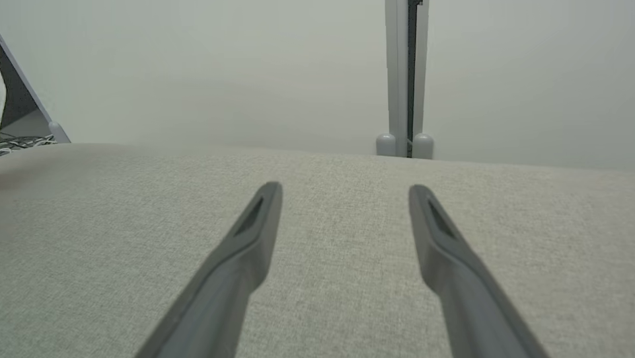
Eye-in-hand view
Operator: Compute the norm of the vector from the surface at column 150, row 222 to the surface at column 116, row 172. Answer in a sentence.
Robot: My estimate is 14.2 centimetres.
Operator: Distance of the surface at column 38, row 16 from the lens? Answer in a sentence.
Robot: I'd say 75.8 centimetres.
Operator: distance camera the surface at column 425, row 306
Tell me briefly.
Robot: 18.2 centimetres from the camera.
